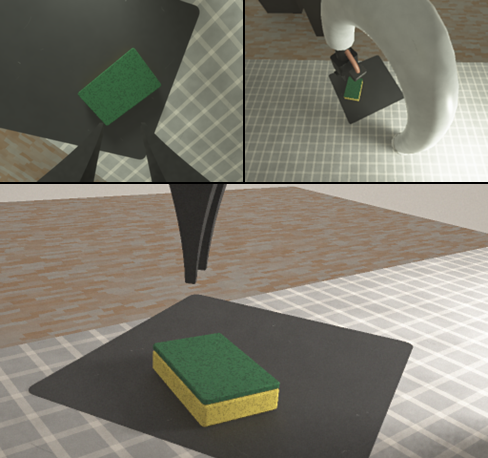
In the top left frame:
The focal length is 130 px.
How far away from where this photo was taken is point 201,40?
0.21 m

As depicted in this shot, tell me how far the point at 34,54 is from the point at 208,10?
0.28m

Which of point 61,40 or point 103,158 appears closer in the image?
point 61,40

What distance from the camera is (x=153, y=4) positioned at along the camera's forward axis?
19.5cm

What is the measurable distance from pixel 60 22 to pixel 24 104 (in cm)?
15.5

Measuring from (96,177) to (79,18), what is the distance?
4.403 feet

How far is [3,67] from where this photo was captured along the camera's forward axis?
0.22 meters

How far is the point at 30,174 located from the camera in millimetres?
1170

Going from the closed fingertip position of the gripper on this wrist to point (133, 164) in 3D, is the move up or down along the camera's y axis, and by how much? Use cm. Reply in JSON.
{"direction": "down", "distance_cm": 11.7}

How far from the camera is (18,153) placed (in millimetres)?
1116

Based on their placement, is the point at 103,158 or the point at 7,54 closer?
the point at 7,54

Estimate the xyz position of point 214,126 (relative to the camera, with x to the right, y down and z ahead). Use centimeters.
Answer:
(17.7, 6.8, 24.7)

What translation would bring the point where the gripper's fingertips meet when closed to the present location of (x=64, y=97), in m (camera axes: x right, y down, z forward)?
(-0.102, -0.024, 0.102)

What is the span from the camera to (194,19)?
0.658 ft

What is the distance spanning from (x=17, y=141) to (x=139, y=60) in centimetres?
134.8

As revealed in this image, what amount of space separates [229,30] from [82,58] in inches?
9.37

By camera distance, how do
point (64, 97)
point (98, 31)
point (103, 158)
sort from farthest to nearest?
point (103, 158)
point (64, 97)
point (98, 31)

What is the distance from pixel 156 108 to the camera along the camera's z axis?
0.776 feet

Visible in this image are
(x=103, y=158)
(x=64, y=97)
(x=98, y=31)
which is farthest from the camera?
(x=103, y=158)

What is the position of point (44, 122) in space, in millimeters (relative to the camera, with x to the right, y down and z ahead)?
(-143, 59, 242)

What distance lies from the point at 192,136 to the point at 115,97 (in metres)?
0.17

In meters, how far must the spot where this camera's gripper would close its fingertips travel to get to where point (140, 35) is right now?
0.15

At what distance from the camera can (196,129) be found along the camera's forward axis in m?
0.25

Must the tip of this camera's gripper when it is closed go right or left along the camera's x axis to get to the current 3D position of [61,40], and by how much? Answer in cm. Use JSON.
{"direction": "left", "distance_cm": 9.6}

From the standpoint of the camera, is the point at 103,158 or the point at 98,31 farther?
the point at 103,158

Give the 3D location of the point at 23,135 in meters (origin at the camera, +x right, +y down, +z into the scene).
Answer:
(-0.812, 0.370, 1.073)

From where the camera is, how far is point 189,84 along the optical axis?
0.743 feet
